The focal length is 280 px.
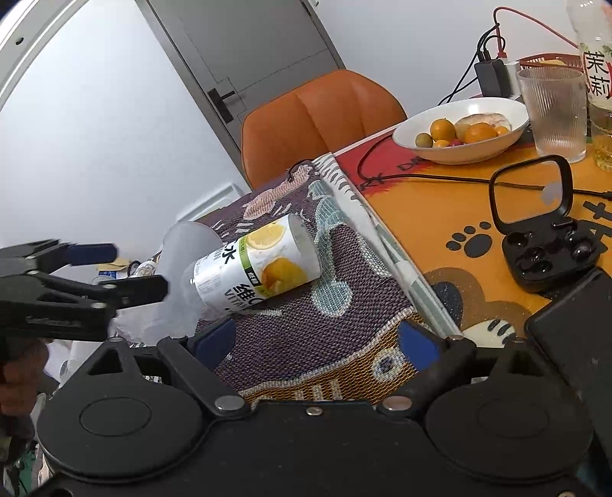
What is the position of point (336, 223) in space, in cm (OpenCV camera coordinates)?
(2.1, -2.8, 27.0)

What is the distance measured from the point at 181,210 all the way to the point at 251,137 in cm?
121.3

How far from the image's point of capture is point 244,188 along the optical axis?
172.8 cm

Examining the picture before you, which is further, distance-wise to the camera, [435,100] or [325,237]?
[435,100]

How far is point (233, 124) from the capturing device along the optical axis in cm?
150.7

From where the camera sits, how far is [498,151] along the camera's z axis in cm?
25.9

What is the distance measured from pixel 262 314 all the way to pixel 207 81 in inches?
63.56

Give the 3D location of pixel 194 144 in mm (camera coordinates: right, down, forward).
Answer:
(-722, -656, 1532)

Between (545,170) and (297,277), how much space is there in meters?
0.278

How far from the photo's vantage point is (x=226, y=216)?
1.695ft

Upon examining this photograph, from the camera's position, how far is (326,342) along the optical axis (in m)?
0.192

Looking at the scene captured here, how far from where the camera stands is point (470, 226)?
221 millimetres

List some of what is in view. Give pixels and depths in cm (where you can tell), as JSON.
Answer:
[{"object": "frosted cup", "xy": [180, 275], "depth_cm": 28.0}, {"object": "lemon-label cup", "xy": [256, 268], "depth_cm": 22.6}, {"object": "dark phone", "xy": [574, 337]}, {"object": "open earbud case", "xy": [543, 229], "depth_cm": 15.5}]

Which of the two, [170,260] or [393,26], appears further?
[393,26]

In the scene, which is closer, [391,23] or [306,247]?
[306,247]

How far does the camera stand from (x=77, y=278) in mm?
1723

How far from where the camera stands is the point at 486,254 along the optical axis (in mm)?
192

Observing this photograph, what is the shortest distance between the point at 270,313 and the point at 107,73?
1.928m
